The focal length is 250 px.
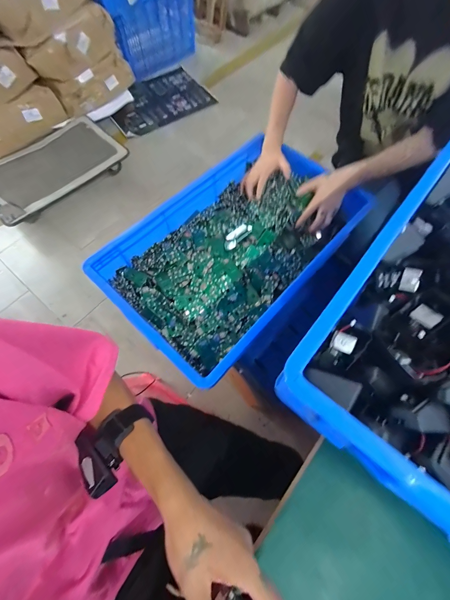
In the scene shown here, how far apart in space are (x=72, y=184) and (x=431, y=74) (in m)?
1.466

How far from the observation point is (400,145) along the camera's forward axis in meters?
0.585

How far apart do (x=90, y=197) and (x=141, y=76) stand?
1.351m

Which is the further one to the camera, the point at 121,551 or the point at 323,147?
the point at 323,147

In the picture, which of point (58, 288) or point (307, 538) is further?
point (58, 288)

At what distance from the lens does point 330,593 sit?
491mm

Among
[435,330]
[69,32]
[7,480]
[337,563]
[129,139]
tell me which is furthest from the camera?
[129,139]

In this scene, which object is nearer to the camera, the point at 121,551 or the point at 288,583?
the point at 121,551

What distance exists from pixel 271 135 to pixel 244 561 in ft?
2.756

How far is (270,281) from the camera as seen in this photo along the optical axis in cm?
65.1

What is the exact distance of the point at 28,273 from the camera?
144.0 centimetres

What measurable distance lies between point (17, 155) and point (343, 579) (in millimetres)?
2091

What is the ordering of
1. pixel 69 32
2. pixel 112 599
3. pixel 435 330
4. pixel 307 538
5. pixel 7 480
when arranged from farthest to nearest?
pixel 69 32
pixel 307 538
pixel 112 599
pixel 435 330
pixel 7 480

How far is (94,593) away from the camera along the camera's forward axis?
1.201ft

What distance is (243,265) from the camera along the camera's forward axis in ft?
2.108

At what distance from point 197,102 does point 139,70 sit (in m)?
0.654

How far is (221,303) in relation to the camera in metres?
0.621

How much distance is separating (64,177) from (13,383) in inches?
67.10

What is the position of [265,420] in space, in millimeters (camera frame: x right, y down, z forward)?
(151, 451, 951)

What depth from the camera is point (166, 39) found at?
1.856 m

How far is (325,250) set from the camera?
1.945ft

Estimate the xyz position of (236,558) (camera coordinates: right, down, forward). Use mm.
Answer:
(11, 250, 247)

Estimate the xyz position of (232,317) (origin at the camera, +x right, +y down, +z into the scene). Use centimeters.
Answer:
(1.9, 4.3, 62.7)
